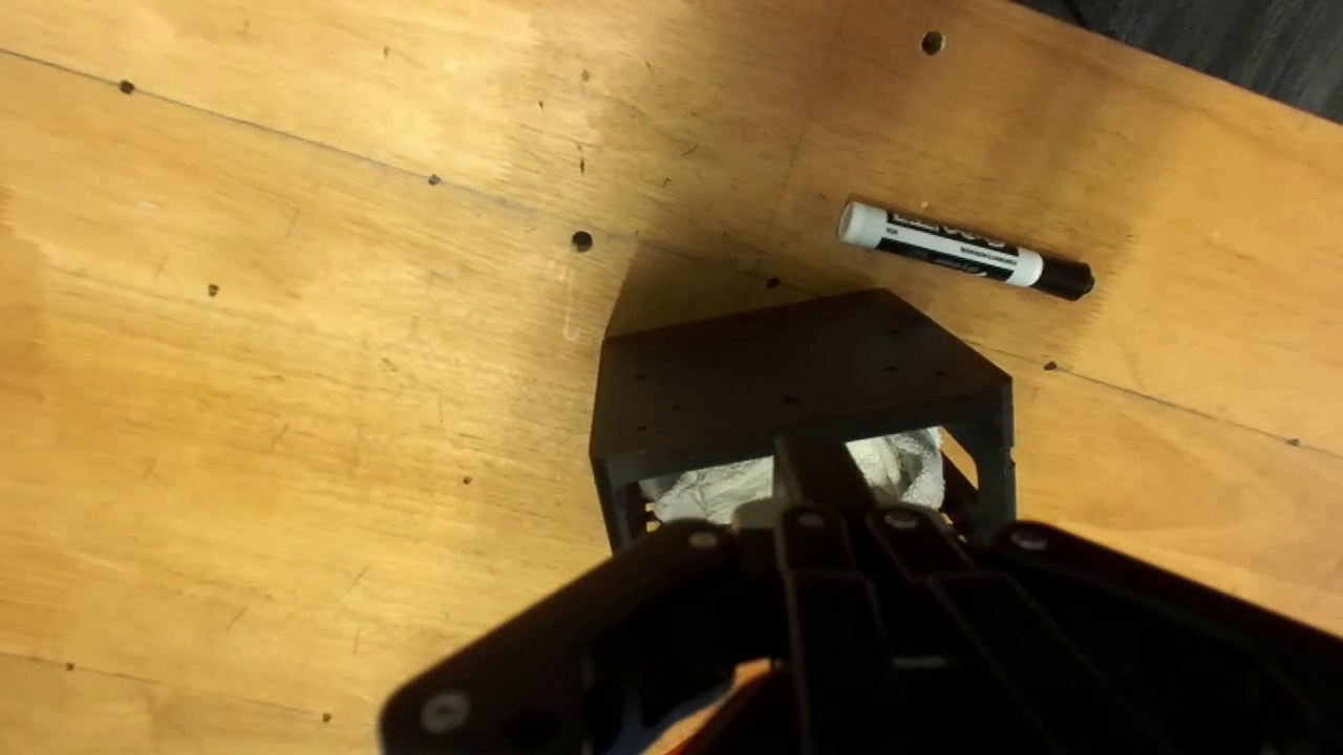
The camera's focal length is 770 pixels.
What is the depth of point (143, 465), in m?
0.375
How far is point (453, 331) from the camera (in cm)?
36.1
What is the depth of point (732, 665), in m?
0.124
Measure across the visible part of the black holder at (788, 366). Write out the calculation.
Real span: about 13.3 cm
Edges: (592, 429), (1012, 405)
Apparent span = sqrt((1012 - 592)^2 + (429 - 405)^2) = 421 px
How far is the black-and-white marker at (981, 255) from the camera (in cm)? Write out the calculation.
Real span: about 12.2 cm
Edges: (841, 219), (1094, 284)
Apparent span = sqrt((1094 - 841)^2 + (284 - 219)^2) = 261 px
Depth = focal length * real span / apparent span = 770 * 12.2 / 261 = 36.0 cm
